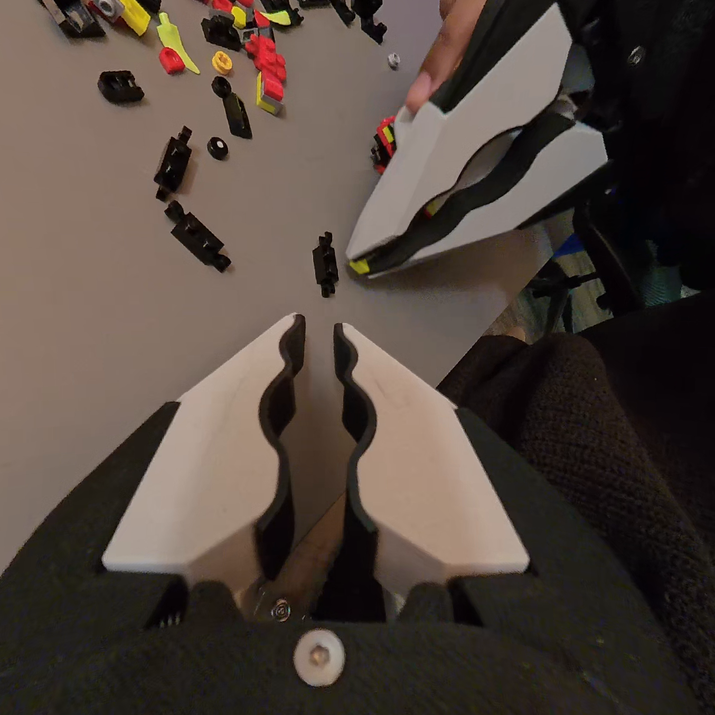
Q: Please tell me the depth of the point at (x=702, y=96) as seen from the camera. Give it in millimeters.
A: 162
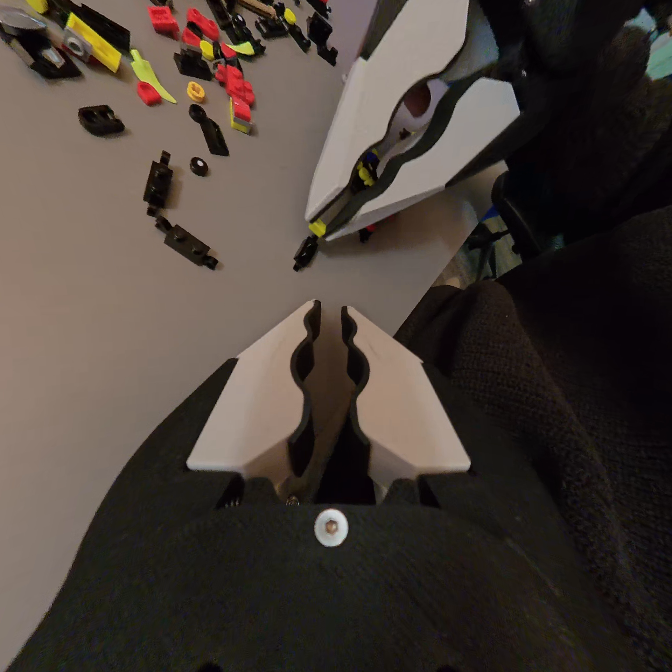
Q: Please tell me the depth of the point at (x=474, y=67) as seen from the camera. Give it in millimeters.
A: 130
